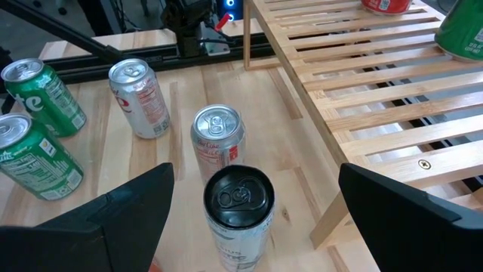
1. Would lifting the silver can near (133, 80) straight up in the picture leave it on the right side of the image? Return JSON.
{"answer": "no"}
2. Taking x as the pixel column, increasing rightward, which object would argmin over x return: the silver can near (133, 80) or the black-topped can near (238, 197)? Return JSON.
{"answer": "the silver can"}
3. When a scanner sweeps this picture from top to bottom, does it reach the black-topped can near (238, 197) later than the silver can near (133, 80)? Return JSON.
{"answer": "yes"}
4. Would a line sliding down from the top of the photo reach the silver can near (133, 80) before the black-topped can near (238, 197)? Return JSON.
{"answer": "yes"}
